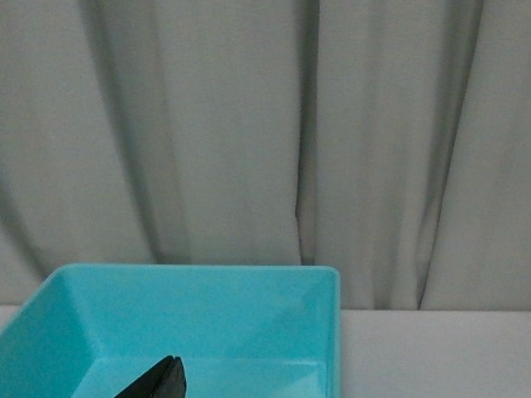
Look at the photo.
the open teal bin @ [123, 323] camera range ... 44.1cm
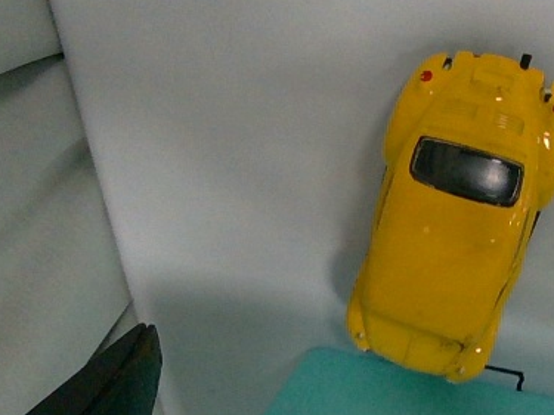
the yellow beetle toy camera range ... 14.1cm
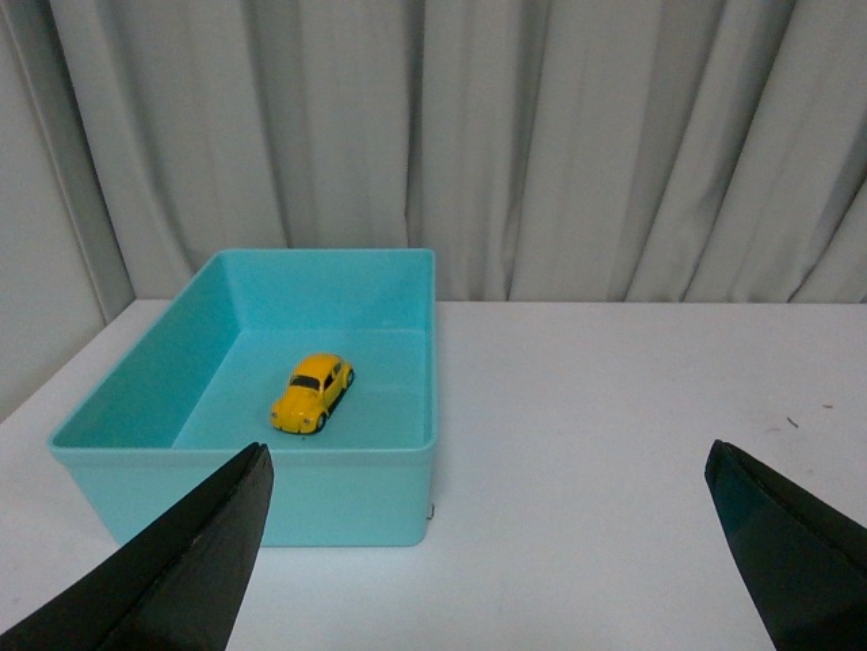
the toy camera range ... 45.7cm
